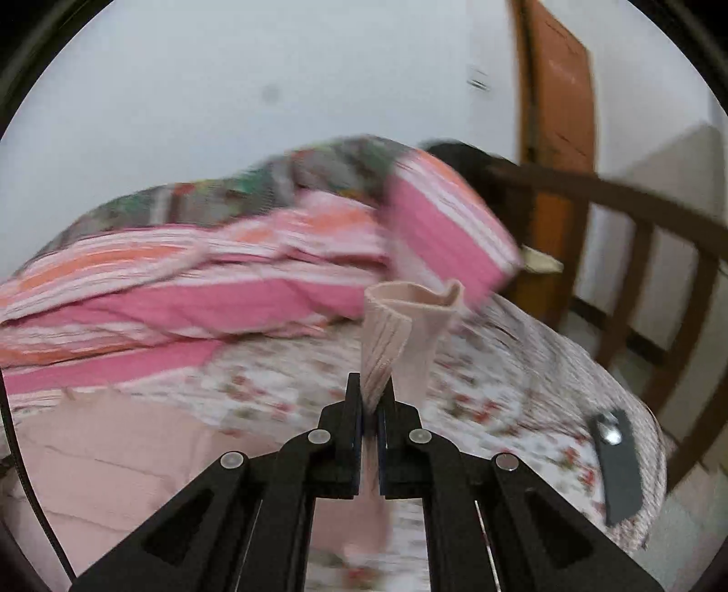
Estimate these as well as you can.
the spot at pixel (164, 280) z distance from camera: 35 centimeters
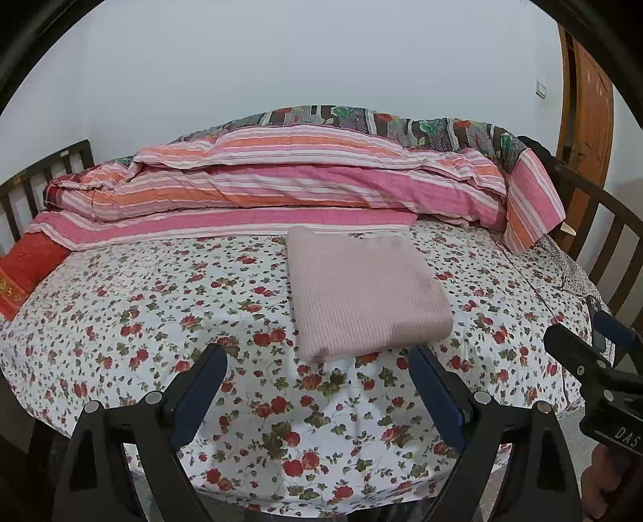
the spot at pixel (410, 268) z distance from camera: 36 centimeters
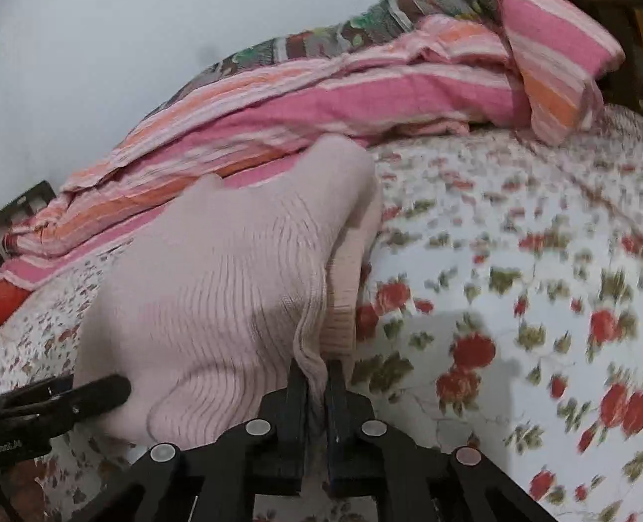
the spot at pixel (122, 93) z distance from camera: 72 centimeters
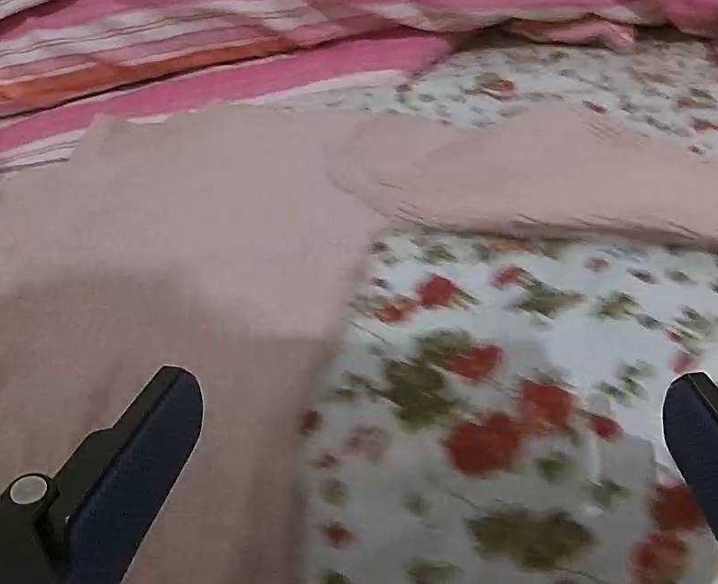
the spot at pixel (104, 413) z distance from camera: 19 centimeters
